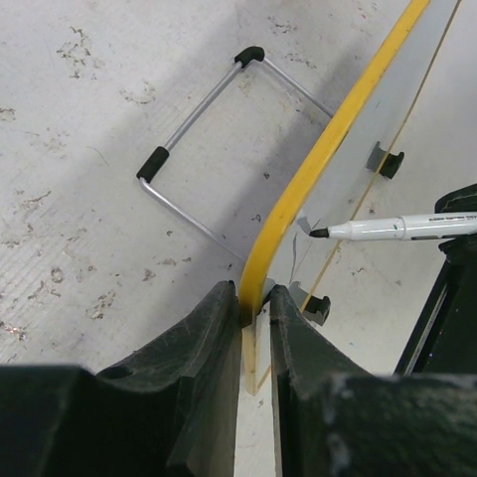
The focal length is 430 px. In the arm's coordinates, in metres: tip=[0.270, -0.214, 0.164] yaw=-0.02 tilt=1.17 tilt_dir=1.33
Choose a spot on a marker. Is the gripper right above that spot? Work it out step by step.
Marker: pixel (435, 226)
Going straight down, the gripper lands at: (150, 316)
Error right in the image ≈ 0.064 m
Error up in the image ≈ 0.027 m
Image right, in the arm's axes = (cos(yaw), sin(yaw)) = (cos(-0.02), sin(-0.02)) = (1.000, -0.020)
Image up, in the arm's axes = (-sin(yaw), cos(yaw)) = (0.020, 1.000)
Move = error right × image right + error up × image up = 0.064 × (1.000, -0.020) + 0.027 × (0.020, 1.000) = (0.065, 0.026) m
Goal = tip + move = (0.270, -0.214) + (0.065, 0.026) = (0.335, -0.188) m
Distance to move = √(0.065² + 0.026²) = 0.070 m
Lined up (within 0.02 m)? 0.070 ≥ 0.02, so no
